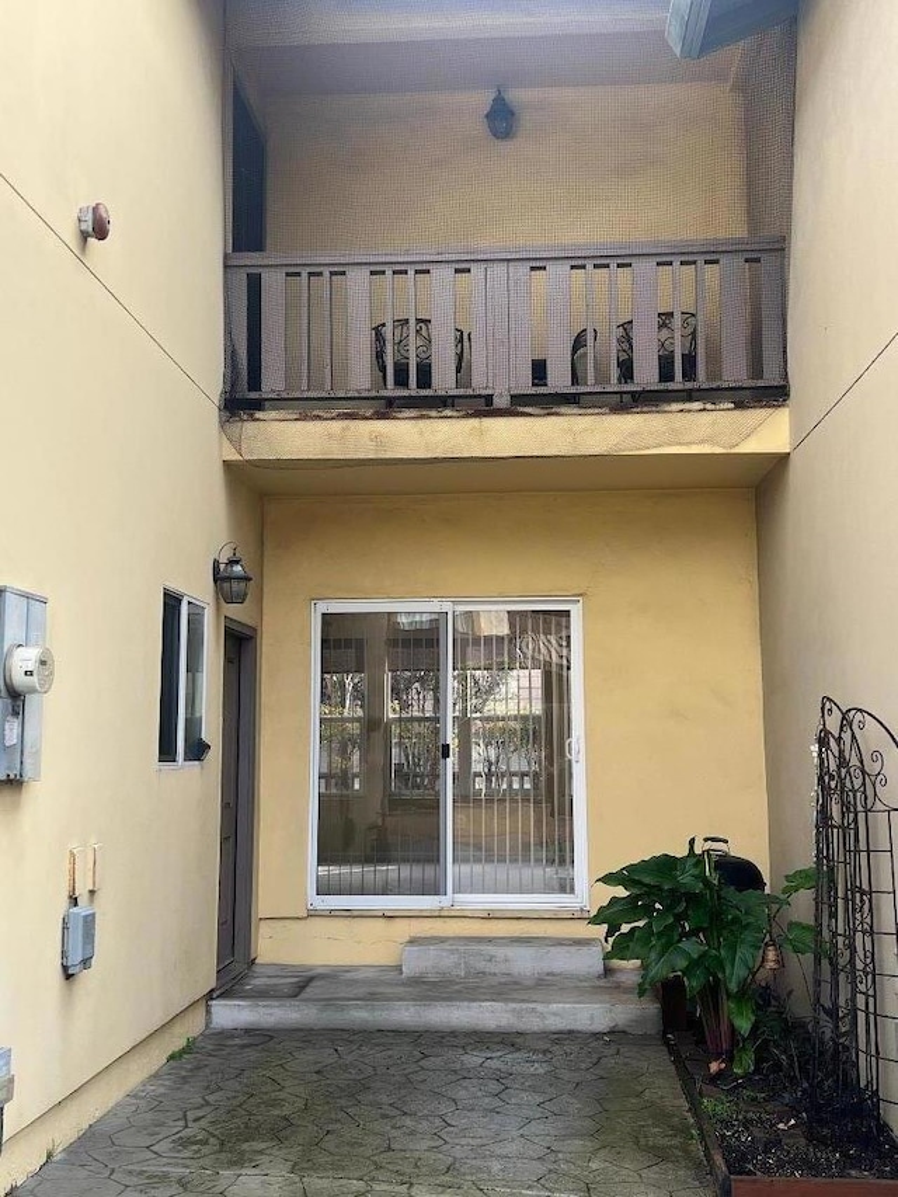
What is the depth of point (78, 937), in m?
3.749
